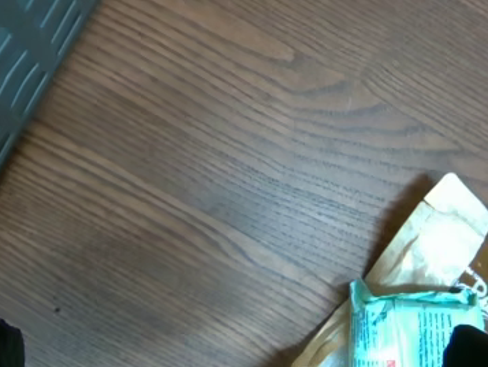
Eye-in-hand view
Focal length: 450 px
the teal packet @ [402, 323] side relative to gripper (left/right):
right
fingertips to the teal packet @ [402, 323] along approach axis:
4.7 inches
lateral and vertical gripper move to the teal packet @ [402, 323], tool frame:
3.8 inches right, then 4.2 inches down
